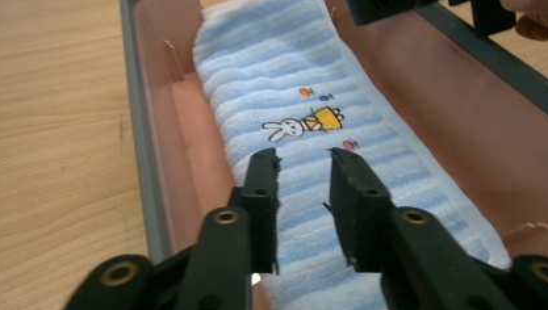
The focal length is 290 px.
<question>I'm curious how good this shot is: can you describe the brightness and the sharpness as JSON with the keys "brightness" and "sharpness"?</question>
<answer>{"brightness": "well lit", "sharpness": "slightly soft, but details are recognizable"}</answer>
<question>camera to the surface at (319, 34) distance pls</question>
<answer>24.3 centimeters</answer>
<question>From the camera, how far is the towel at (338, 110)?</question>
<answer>21.7 centimeters</answer>
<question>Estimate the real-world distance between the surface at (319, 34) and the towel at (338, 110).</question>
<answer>7.4 centimeters</answer>
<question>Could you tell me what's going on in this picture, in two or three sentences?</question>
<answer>A blue striped towel with an embroidered white rabbit in a yellow outfit lies inside a pinkish-brown bin with a grey rim. The bin sits on a light wood-grain surface. Dark gripper jaws reach in from the bottom of the view, and another dark object and part of a hand show at the top right.</answer>
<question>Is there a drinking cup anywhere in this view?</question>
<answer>No, there is no drinking cup in view.</answer>
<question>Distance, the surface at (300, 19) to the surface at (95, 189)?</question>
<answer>21.0 centimeters</answer>
